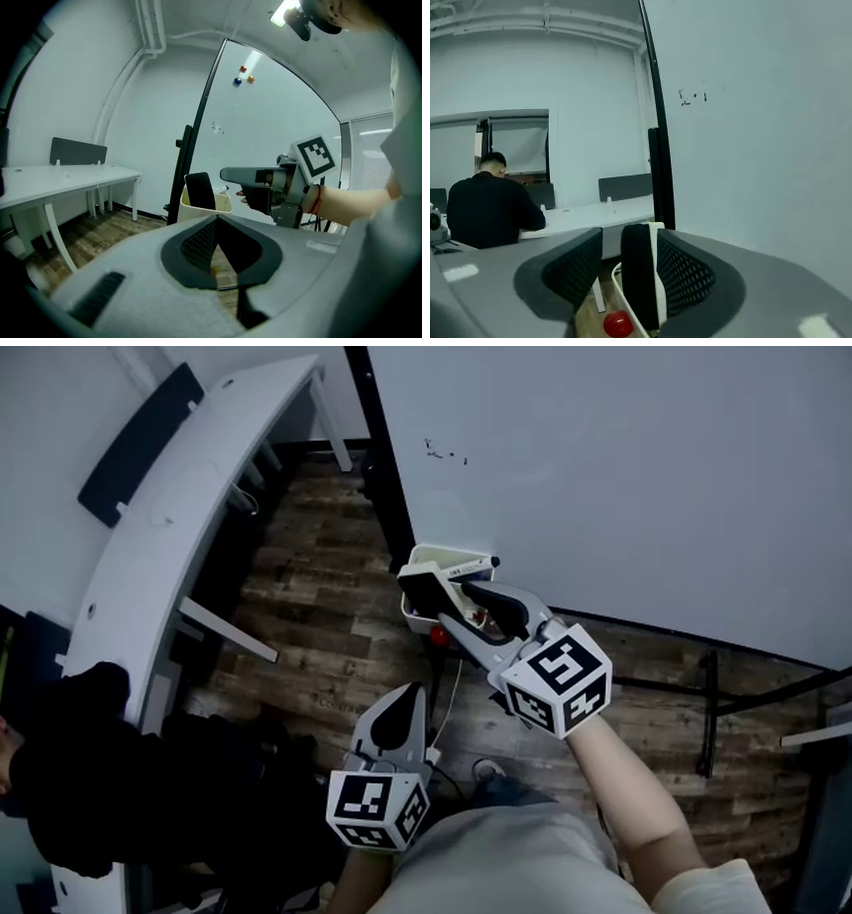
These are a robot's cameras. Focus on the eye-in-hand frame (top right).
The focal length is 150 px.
**Which would the camera see as farther away: the point at x=686, y=126 or the point at x=616, y=177?**
The point at x=616, y=177.

**Can you estimate how far the point at x=538, y=132 is from the point at x=766, y=151?**
1.979 metres.

**the depth at the point at x=597, y=247?**
0.093 metres.

**Please estimate how far the point at x=496, y=115 lies from the point at x=616, y=177.**
1.544 metres.

**At what distance from the camera does the point at x=616, y=117 appear?**
1.694 metres.

**Is the point at x=496, y=115 nearer the camera than the point at x=766, y=151 is? (Y/N)**
N.

